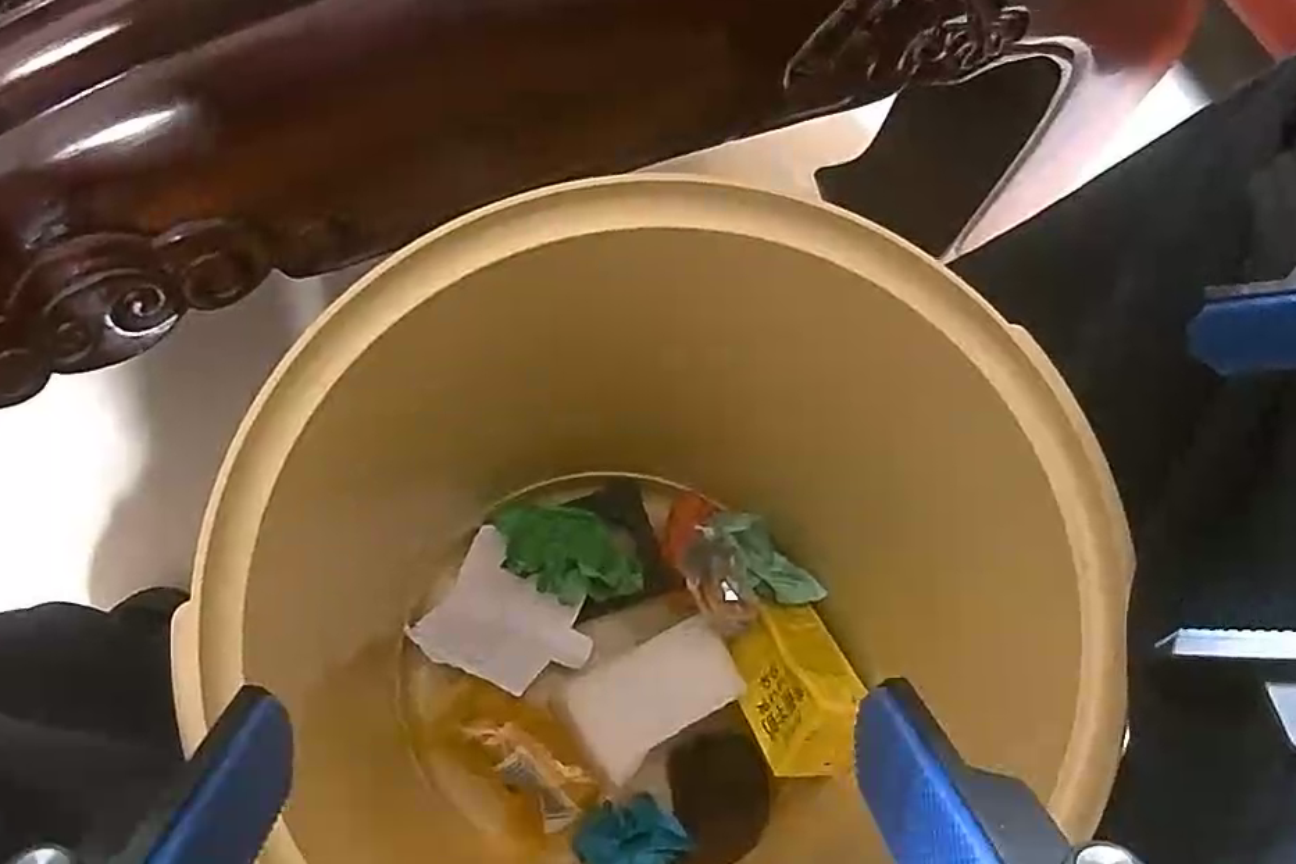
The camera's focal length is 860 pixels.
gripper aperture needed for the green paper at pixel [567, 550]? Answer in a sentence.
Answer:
The span of the green paper at pixel [567, 550] from edge to edge is 70 mm.
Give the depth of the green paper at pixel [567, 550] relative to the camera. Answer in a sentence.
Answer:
The estimated depth of the green paper at pixel [567, 550] from the camera is 447 mm.
